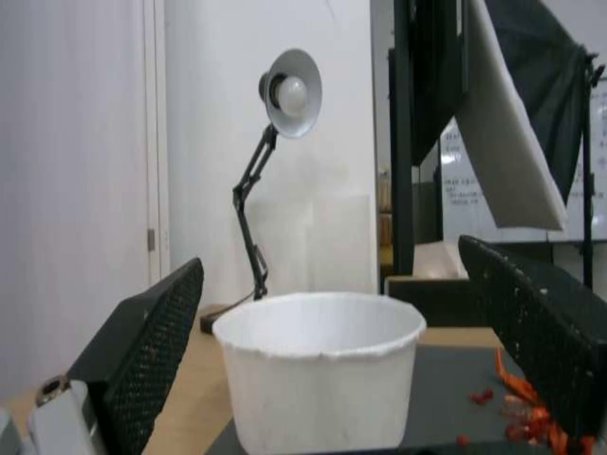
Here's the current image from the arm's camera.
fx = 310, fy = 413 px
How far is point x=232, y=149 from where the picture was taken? about 36.2 in
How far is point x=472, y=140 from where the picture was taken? about 44.6 in
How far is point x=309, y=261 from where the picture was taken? about 35.0 in
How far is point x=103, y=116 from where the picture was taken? about 28.0 in
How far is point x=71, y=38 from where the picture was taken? about 30.4 in
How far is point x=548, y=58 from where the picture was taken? about 37.9 in
